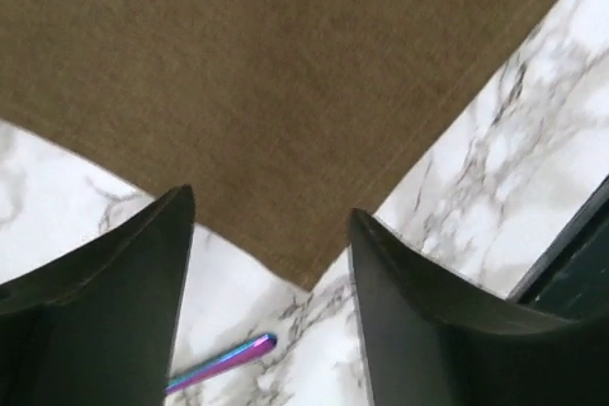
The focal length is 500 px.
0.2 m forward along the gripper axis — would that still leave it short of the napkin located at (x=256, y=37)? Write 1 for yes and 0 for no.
0
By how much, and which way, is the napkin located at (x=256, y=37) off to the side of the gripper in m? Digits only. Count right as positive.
-0.006
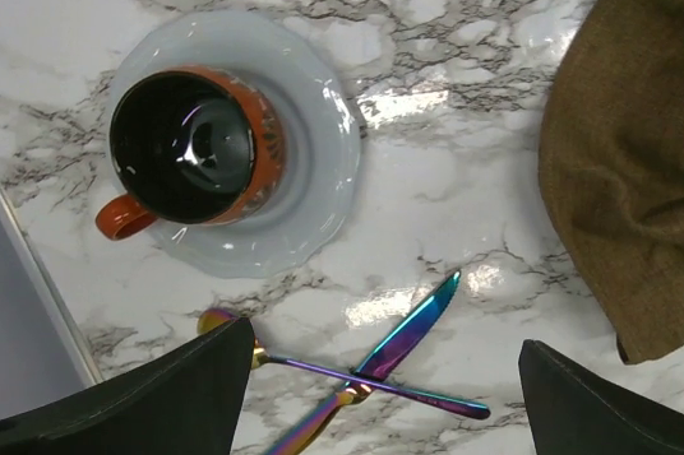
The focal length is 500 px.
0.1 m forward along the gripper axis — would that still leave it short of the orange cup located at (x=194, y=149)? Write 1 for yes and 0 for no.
1
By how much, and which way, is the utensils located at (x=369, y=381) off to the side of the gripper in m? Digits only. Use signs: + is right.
-0.015
